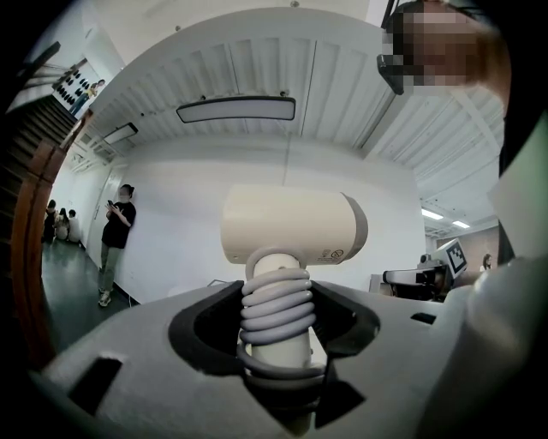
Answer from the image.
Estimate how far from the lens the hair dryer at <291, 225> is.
The depth is 0.10 m.

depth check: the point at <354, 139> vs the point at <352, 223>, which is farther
Probably the point at <354, 139>.

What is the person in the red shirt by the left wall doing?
The person by the left wall is wearing a black shirt, not a red one, and seems to be looking at a phone.

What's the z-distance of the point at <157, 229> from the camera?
The camera is 1.28 m from the point at <157, 229>.

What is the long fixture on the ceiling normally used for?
Lighting the room

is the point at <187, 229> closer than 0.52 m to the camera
no

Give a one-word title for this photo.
Indoors

